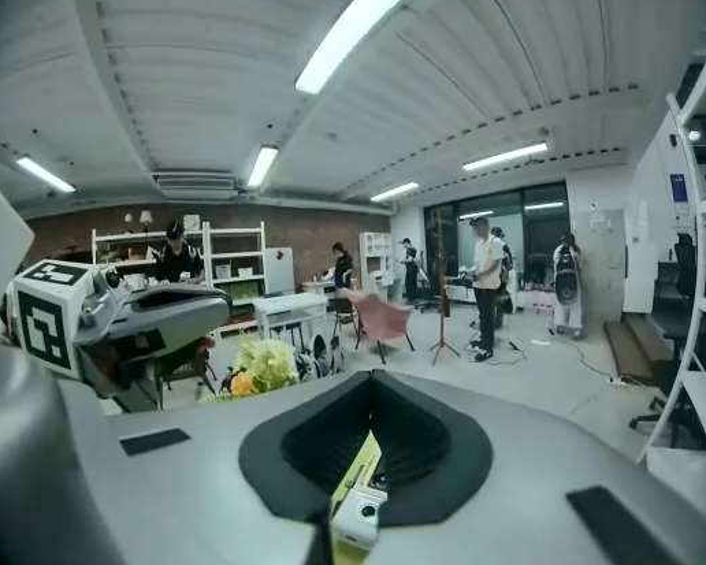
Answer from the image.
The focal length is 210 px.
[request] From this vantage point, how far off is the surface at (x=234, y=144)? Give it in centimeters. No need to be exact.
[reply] 230 cm
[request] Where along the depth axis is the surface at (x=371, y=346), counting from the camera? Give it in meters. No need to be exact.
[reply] 2.84 m
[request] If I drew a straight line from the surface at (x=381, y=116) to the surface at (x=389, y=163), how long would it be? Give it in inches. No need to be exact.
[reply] 53 in
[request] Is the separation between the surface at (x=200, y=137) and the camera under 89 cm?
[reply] no
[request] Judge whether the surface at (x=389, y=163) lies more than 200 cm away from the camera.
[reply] yes
